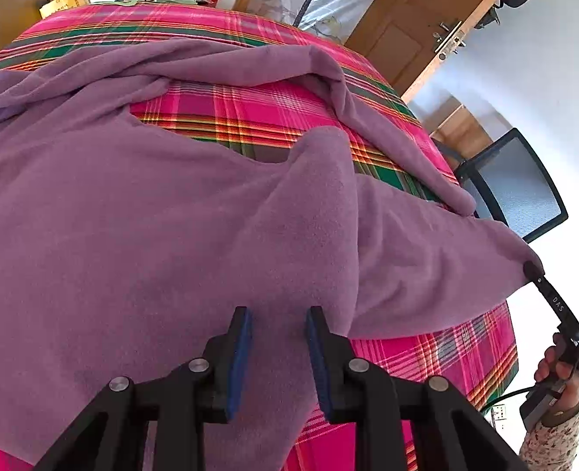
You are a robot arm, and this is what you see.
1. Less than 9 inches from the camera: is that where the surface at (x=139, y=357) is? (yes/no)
yes
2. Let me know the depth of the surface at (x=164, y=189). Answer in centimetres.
The camera is 14.9 centimetres from the surface at (x=164, y=189).
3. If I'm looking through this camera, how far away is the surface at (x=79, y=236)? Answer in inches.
Roughly 4.4 inches.
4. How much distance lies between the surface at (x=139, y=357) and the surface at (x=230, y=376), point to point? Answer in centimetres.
Around 6.0 centimetres, point to point.
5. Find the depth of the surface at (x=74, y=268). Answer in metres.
Looks like 0.104 metres.
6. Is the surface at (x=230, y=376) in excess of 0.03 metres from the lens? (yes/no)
yes
